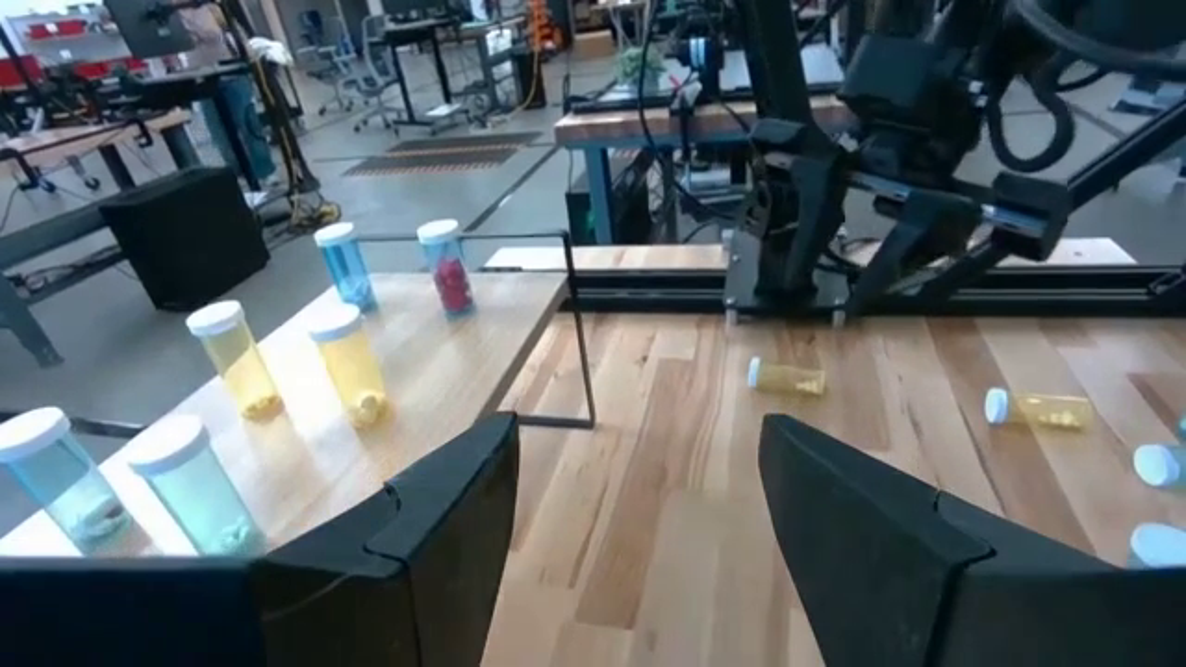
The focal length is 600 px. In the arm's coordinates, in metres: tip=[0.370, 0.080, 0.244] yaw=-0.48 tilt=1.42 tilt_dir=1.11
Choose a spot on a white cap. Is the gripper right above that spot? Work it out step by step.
White cap: at (175, 438)
Where the gripper would land: below the image
Offset right in the image ≈ -0.175 m
Offset up in the image ≈ 0.088 m
Image right, in the arm's axes = (cos(yaw), sin(yaw)) = (cos(-0.48), sin(-0.48)) = (0.887, -0.462)
Image up, in the arm's axes = (-sin(yaw), cos(yaw)) = (0.462, 0.887)
Move = offset right × image right + offset up × image up = -0.175 × (0.887, -0.462) + 0.088 × (0.462, 0.887) = (-0.115, 0.159) m
New position = tip + move = (0.370, 0.080) + (-0.115, 0.159) = (0.255, 0.239) m
Distance to move = √((-0.115)² + 0.159²) = 0.196 m
Lined up (within 0.02 m)? 0.196 ≥ 0.02, so no
